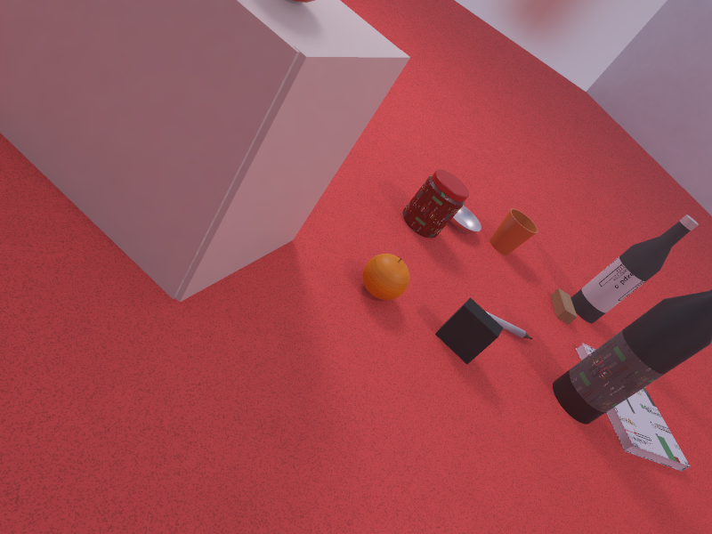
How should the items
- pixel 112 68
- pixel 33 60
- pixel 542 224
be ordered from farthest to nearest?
pixel 542 224 > pixel 33 60 > pixel 112 68

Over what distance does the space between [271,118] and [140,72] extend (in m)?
0.151

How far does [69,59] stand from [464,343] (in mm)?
632

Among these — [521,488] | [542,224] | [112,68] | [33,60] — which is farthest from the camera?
[542,224]

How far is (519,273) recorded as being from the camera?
45.65 inches

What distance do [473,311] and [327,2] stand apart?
0.469 metres

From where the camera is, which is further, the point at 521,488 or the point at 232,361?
the point at 521,488

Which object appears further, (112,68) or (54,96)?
(54,96)

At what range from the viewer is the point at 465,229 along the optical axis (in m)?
1.114

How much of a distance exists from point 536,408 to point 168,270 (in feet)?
1.984

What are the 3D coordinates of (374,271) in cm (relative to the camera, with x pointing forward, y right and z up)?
(76.1, 2.7, -0.7)

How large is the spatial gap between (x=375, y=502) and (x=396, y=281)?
12.50 inches

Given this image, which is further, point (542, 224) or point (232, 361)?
point (542, 224)

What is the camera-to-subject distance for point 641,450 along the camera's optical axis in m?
0.880

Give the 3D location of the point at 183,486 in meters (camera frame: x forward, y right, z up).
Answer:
(0.447, -0.151, -0.193)

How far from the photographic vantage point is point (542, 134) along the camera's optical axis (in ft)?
8.087

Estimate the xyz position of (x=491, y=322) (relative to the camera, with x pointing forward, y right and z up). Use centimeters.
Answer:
(78.1, 20.8, -8.5)

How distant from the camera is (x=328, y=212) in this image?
0.899 m

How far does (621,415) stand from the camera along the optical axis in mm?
917

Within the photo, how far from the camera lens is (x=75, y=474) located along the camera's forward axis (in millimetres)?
409

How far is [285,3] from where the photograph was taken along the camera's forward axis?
48.9 centimetres

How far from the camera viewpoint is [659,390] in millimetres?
1129

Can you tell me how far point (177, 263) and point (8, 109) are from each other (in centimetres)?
28.1
